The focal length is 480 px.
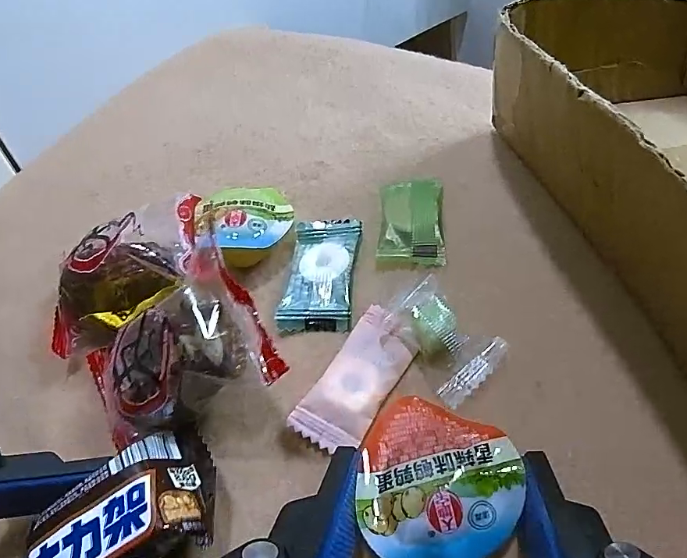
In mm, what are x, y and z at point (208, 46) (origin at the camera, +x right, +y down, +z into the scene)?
(-121, -196, 361)

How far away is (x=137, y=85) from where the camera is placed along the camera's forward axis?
344mm

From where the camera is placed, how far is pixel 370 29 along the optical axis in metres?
0.54

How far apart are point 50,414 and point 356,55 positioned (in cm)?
25.6

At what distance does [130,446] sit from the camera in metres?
0.13

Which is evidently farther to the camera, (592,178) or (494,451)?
(592,178)

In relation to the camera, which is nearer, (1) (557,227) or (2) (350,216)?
(1) (557,227)

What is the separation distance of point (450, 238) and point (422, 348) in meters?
0.05

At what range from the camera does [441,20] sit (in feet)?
2.01

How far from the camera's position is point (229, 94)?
283 millimetres

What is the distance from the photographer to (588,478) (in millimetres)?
107

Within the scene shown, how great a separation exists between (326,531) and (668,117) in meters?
0.23

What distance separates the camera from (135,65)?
0.36 meters

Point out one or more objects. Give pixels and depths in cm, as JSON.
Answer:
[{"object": "teal candy", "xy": [319, 278], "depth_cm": 16.5}, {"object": "cardboard box", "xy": [628, 161], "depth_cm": 10.6}, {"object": "green-lidded cup", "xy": [245, 223], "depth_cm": 17.3}, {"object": "green sachet", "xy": [409, 223], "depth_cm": 17.5}, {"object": "round orange-and-blue snack pack", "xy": [440, 504], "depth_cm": 9.8}, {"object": "pink candy", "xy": [354, 387], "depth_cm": 13.7}]

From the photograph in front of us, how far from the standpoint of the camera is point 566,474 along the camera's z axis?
0.11 meters

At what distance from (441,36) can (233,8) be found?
0.40 meters

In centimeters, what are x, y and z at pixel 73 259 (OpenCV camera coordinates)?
(-10.3, -1.0, 16.2)

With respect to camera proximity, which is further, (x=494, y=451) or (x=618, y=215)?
(x=618, y=215)
